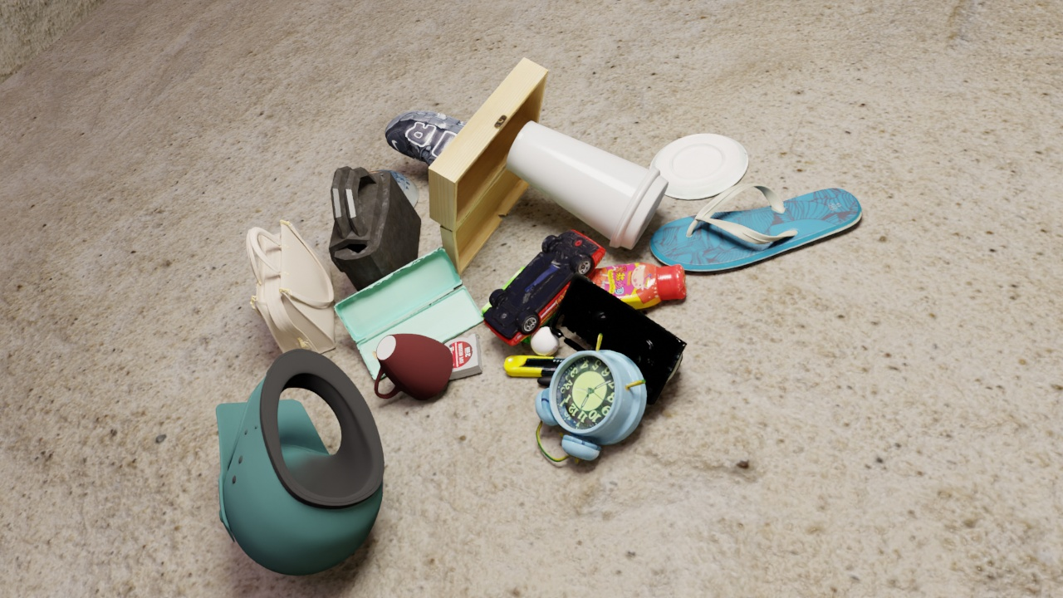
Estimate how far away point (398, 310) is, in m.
1.111
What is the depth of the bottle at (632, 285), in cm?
106.4
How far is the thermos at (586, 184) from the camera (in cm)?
112.6
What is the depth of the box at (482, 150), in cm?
116.0
